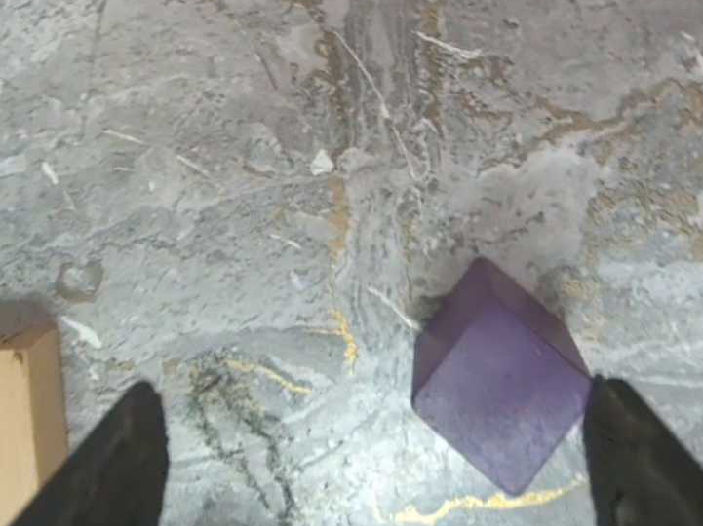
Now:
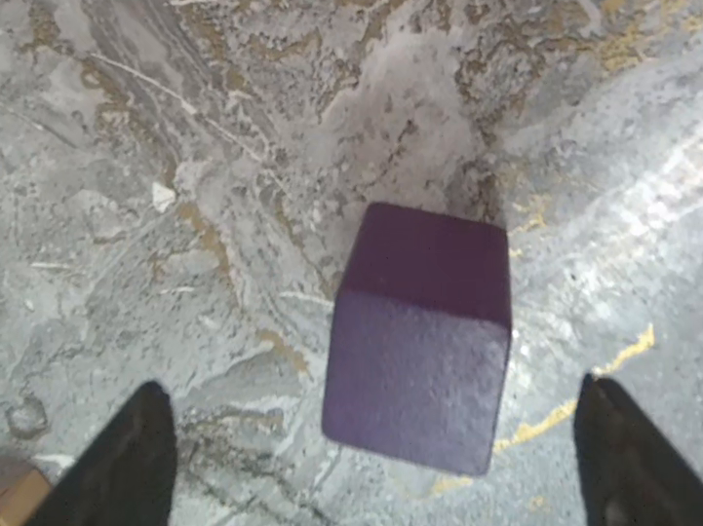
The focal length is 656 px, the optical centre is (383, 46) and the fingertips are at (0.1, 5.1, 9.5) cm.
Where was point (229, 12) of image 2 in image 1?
[456, 64]
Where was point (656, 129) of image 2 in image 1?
out of view
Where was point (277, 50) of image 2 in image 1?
[475, 109]
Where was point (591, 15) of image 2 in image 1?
[700, 211]
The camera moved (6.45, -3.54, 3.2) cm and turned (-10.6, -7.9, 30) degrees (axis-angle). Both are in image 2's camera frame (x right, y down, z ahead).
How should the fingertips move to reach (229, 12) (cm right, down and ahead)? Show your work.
Match in image 1: (456, 64)
Lens distortion: small
Corrected for the turn = (456, 64) rotated by (10.6, 7.9, -30) degrees = (515, -119)
Shift in x = 515 − 229 = 286 px
Pixels from centre = 515 − 383 = 132 px
Depth = (focal length × move right − pixels from centre × move ahead) / shift = (656 × 6.45 − 132 × 3.2) / 286 = (4231.2 − 422.4) / 286 = 3808.8 / 286 = 13.3 cm
Right of the camera = (x − centre x) × depth / focal length = (229 − 383) × 13.3 / 656 = -3.1 cm
Down from the camera = (y − centre y) × depth / focal length = (12 − 46) × 13.3 / 656 = -0.7 cm
Offset = (right, down, depth) − fingertips = (-3.1, -0.7, 13.3) − (0.1, 5.1, 9.5) = (-3.2, -5.8, 3.8) cm
Would closing now pinch that exact spot? no
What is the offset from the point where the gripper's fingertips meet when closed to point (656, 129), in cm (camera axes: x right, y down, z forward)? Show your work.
Match in image 1: out of view, so can't triangulate
Depth ≈ 12.4 cm
Right of the camera = (x − centre x) × depth / focal length = (656 − 383) × 12.4 / 656 = 5.2 cm
Down from the camera = (y − centre y) × depth / focal length = (129 − 46) × 12.4 / 656 = 1.6 cm
Offset = (right, down, depth) − fingertips = (5.2, 1.6, 12.4) − (0.1, 5.1, 9.5) = (5.1, -3.5, 2.9) cm
Would closing now pinch that exact spot? no
